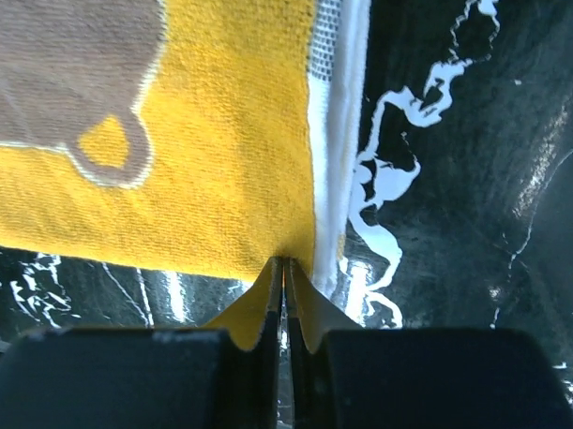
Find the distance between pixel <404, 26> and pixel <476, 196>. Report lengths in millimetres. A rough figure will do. 63 millimetres
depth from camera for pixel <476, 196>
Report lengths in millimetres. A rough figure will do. 129 millimetres
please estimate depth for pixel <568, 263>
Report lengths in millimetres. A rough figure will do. 134 millimetres
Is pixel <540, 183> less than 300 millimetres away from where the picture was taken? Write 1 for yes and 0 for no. 1
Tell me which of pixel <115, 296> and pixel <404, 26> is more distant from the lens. pixel <115, 296>
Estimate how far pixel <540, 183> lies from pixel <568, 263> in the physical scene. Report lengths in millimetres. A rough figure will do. 37 millimetres
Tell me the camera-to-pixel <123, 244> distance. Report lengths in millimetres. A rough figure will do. 152 millimetres
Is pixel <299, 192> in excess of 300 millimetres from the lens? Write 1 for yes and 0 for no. 0
